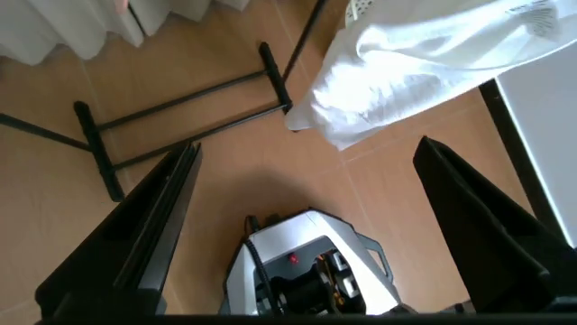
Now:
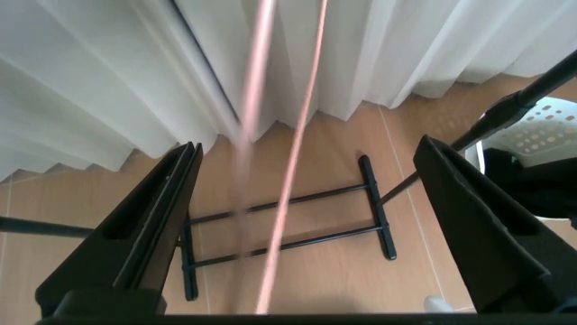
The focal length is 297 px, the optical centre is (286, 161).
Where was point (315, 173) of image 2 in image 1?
[220, 64]
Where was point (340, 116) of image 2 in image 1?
[236, 6]
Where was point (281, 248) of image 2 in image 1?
[200, 137]
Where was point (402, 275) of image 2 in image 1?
[307, 143]
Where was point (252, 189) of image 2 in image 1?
[158, 86]
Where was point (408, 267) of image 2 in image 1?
[311, 135]
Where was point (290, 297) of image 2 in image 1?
[215, 178]
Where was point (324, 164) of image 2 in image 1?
[226, 54]
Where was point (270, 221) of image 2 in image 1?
[184, 114]
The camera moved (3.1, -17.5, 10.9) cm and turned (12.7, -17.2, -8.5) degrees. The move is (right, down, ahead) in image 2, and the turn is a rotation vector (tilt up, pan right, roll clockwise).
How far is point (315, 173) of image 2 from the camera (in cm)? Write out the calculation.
In image 1: (220, 64)
Lens distortion: small
With the camera's turn undone = (220, 64) rotated by (-12.7, 17.2, 8.5) degrees = (321, 132)
Parallax in y = 132 - 173 = -41 px
Pixels from centre = 132 - 161 = -29 px
Depth = (focal length * move down - pixels from centre * move ahead) / parallax = (297 * (-17.5) - (-29) * 10.9) / (-41) = (-5197.5 - (-316.1)) / (-41) = -4881.4 / (-41) = 119.1 cm
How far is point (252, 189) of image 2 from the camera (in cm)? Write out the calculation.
In image 1: (158, 86)
Lens distortion: small
With the camera's turn undone = (158, 86) rotated by (-12.7, 17.2, 8.5) degrees = (263, 147)
Parallax in y = 147 - 189 = -42 px
Pixels from centre = 147 - 161 = -14 px
Depth = (focal length * move down - pixels from centre * move ahead) / parallax = (297 * (-17.5) - (-14) * 10.9) / (-42) = (-5197.5 - (-152.6)) / (-42) = -5044.9 / (-42) = 120.1 cm
